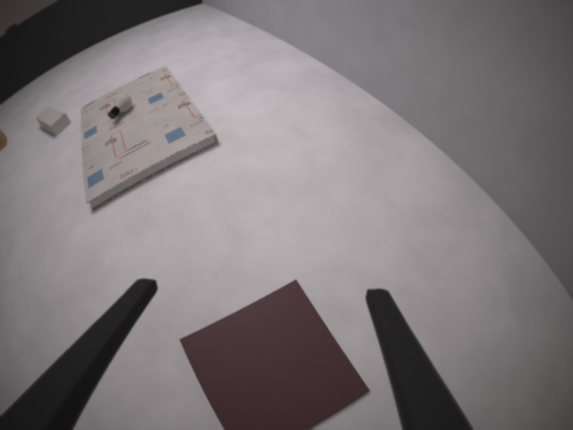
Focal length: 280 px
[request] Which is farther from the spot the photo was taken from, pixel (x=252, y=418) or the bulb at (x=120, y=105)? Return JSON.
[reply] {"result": "bulb at (x=120, y=105)"}
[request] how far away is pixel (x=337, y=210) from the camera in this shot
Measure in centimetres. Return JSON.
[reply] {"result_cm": 22.4}
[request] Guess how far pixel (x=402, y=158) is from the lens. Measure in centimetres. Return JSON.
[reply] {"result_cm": 25.6}
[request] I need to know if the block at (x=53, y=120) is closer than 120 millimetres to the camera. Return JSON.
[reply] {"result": false}
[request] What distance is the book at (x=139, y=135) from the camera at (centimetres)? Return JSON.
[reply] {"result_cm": 26.8}
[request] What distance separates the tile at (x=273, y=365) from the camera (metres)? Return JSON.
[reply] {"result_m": 0.160}
